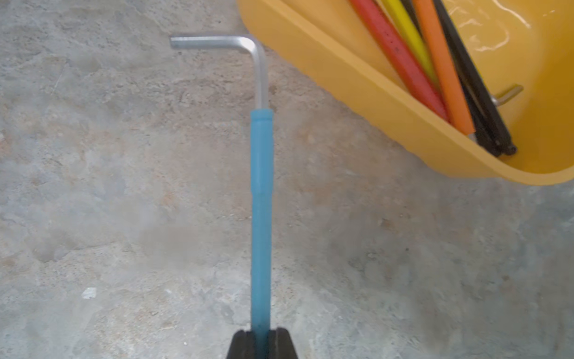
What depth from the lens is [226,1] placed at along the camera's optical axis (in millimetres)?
230

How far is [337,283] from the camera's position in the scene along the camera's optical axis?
0.224 metres

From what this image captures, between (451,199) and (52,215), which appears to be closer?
(52,215)

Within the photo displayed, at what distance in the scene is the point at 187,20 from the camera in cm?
22.5

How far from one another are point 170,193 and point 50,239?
0.082 m

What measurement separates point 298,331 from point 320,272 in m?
0.039

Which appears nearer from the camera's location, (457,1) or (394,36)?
(394,36)

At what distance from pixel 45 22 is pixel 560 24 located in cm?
37.8

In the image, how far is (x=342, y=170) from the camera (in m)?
0.233

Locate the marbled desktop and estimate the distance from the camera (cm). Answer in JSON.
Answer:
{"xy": [20, 184], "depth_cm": 19.8}

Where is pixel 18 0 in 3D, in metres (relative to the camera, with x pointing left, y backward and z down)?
(0.198, -0.208, -0.123)

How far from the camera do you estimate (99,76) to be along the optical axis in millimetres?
212

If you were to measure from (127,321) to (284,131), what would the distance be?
6.27 inches

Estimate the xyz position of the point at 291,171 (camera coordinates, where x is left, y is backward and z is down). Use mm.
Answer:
(-2, -227, -5)

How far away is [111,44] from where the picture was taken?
0.215 metres

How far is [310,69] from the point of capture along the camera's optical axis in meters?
0.209

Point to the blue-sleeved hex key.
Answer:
[259, 168]

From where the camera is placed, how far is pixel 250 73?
0.229 m

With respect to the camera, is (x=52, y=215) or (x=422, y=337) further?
(x=422, y=337)

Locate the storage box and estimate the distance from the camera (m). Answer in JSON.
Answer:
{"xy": [289, 24], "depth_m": 0.171}
